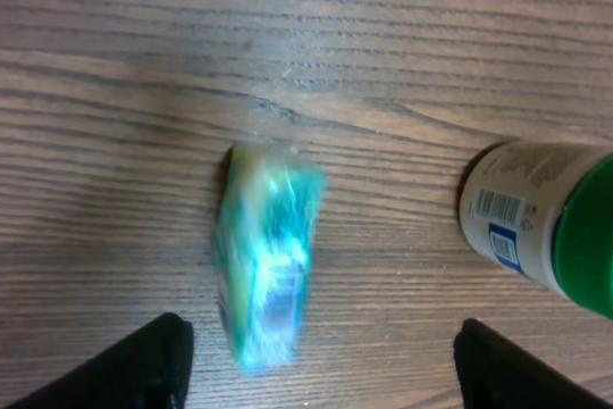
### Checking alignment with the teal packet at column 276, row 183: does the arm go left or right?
left

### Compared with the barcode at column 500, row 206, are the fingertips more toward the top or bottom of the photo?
Bottom.

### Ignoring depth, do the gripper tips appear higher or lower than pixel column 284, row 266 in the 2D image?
Lower.

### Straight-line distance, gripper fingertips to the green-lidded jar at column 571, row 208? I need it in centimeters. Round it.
11

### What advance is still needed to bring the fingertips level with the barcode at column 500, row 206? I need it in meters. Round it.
0.08

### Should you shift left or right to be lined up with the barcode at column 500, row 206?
right

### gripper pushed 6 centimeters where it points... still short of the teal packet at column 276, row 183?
No.

